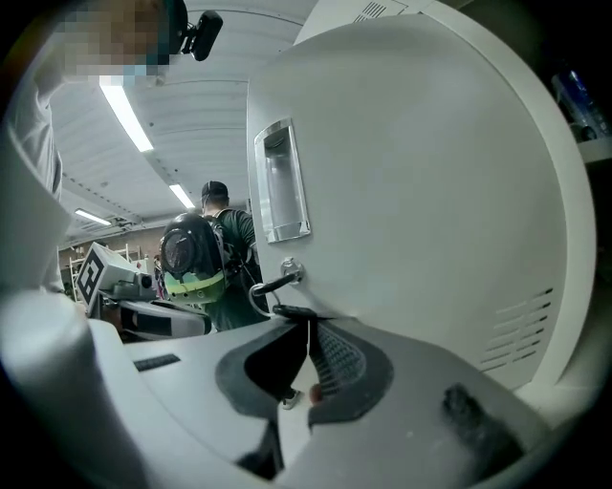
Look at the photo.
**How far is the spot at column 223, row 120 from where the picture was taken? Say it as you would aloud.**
One hundred forty-seven centimetres.

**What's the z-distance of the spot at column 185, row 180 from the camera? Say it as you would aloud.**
Two hundred forty-seven centimetres.

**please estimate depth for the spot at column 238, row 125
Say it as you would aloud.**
One hundred sixty-five centimetres.

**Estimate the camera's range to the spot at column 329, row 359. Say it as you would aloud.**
Eight centimetres.

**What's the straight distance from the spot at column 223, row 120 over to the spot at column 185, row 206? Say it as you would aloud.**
Two hundred ninety-nine centimetres.

